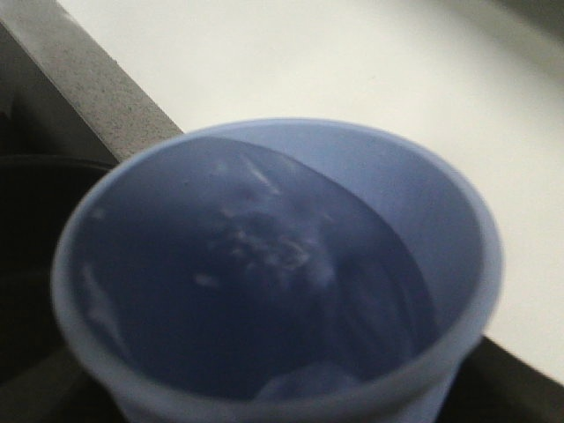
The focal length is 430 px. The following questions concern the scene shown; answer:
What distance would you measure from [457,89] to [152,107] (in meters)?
0.358

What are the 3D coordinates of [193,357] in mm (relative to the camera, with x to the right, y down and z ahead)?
(-26, 44, 124)

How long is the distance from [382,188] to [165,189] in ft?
0.220

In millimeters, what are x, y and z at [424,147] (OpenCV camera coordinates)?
(110, -44, 344)

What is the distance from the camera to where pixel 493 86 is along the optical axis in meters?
0.303

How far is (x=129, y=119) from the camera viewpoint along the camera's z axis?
1.617 ft

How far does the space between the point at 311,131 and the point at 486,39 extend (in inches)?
9.07

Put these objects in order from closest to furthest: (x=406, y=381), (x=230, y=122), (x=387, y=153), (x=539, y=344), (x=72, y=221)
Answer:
(x=406, y=381), (x=72, y=221), (x=387, y=153), (x=539, y=344), (x=230, y=122)

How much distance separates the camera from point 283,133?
0.130m

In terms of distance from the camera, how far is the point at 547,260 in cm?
31.2

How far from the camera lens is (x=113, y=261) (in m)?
0.113

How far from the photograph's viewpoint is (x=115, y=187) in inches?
4.62

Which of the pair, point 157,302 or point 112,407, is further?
point 157,302

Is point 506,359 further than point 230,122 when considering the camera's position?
No

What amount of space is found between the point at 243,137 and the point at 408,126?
9.82 inches

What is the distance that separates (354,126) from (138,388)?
12.84 inches

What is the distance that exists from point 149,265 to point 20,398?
53mm

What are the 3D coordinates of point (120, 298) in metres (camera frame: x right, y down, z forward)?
(-0.043, 0.025, 0.112)

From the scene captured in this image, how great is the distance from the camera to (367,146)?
0.134m

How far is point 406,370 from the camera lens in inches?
3.21

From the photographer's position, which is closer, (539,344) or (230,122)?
(539,344)

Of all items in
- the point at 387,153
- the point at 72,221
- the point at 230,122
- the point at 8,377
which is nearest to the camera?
the point at 72,221

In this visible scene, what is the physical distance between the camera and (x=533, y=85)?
288 millimetres
